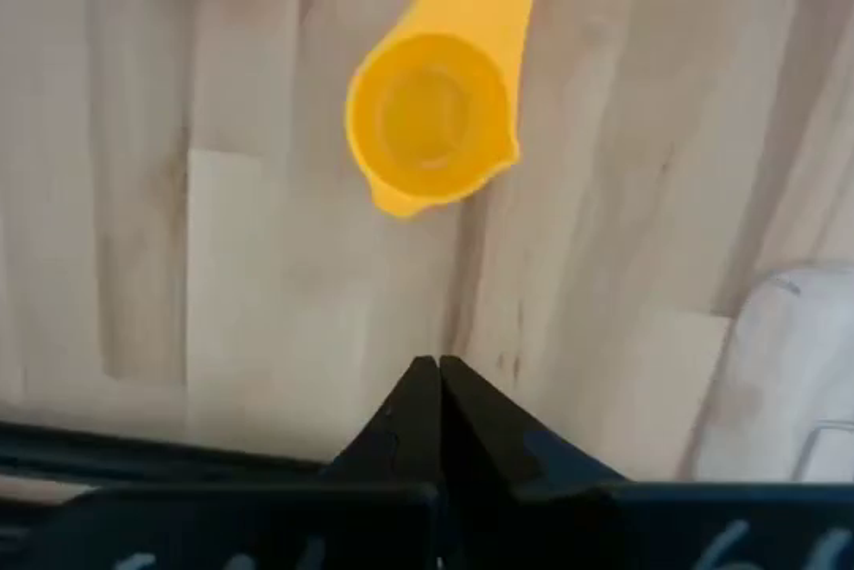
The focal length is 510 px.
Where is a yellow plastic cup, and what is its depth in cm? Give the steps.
Pixel: (430, 119)
Edge pixels: (347, 108), (516, 108)
Apparent size = 516 − 347 = 169 px
Physical size ≈ 6.5 cm
Distance = focal length × physical size / apparent size = 510 × 6.5 / 169 = 19.6 cm
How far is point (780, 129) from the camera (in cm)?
23.1
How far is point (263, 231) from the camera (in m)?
0.249
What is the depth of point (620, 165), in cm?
23.7
